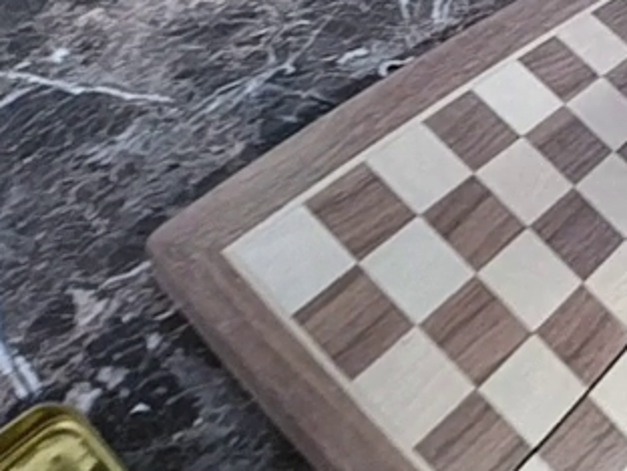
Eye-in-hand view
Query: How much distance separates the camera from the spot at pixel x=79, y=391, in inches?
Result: 9.3 inches
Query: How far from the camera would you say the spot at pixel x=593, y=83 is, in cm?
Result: 29.1 centimetres
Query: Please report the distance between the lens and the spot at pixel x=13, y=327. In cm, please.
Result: 24.4 centimetres
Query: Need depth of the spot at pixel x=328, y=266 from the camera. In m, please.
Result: 0.238 metres
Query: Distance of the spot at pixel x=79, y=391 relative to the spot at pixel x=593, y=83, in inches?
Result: 9.9 inches
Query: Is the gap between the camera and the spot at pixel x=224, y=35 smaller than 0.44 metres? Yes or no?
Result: yes
